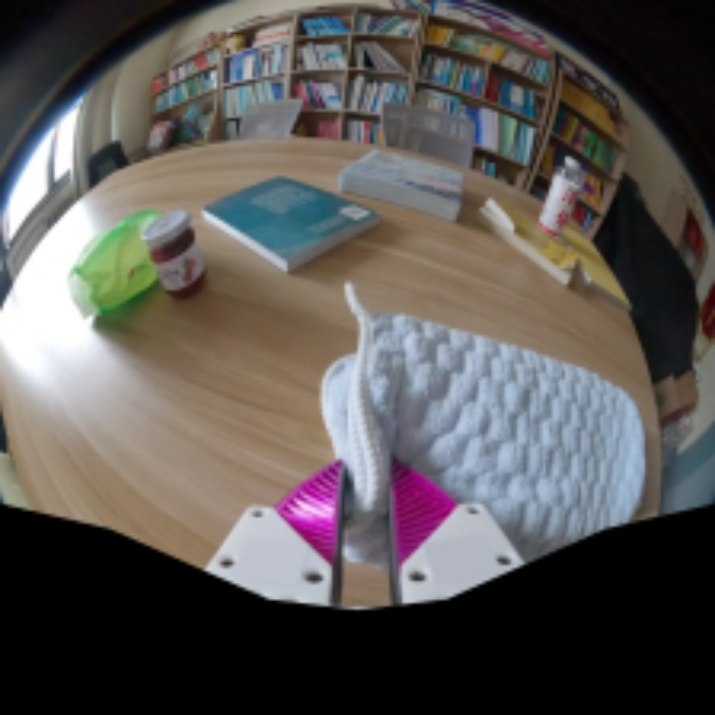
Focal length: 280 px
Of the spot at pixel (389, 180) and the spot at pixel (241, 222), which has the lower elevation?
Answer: The spot at pixel (241, 222).
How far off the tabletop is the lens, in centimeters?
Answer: 20 centimeters.
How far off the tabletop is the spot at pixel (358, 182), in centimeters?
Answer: 3 centimeters.
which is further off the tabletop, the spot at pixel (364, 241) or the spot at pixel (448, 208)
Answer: The spot at pixel (448, 208).
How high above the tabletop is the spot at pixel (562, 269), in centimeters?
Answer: 2 centimeters.
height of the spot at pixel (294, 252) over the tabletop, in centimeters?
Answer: 2 centimeters.
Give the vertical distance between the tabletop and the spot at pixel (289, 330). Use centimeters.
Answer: 0 centimeters.
